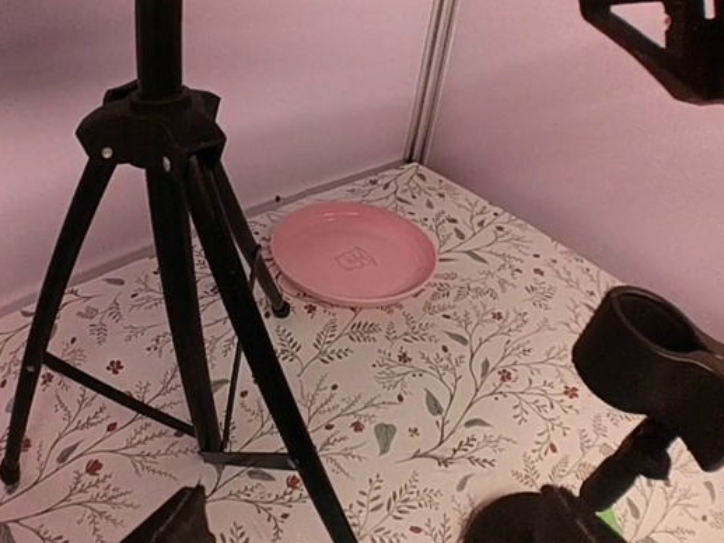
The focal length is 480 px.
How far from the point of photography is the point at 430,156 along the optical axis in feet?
2.863

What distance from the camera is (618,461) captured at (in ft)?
0.716

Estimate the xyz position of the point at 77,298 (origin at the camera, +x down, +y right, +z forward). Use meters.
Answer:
(0.030, -0.315, 0.466)

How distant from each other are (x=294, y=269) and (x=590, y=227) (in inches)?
18.21

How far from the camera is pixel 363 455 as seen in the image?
376 mm

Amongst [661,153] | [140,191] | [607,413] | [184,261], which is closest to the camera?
[184,261]

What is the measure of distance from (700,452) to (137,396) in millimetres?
415

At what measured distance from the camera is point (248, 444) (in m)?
0.369

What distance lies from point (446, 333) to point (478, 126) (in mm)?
427

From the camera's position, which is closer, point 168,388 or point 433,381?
point 168,388

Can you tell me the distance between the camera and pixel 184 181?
175 mm

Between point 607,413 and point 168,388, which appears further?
point 607,413

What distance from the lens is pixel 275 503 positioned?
33.2cm

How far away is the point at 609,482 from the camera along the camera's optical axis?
8.87 inches

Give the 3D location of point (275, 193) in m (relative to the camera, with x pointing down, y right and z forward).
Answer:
(-0.114, -0.128, 0.688)

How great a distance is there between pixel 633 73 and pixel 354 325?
20.12 inches

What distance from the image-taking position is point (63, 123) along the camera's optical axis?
1.348 feet

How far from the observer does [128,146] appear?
0.173m

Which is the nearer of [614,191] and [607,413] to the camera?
[607,413]

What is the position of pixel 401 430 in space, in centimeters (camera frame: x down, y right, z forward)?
(13.9, 3.4, 40.1)

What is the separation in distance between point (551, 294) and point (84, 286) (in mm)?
568

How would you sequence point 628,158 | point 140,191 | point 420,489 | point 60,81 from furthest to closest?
1. point 628,158
2. point 140,191
3. point 60,81
4. point 420,489

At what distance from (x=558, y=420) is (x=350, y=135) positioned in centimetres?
52.3
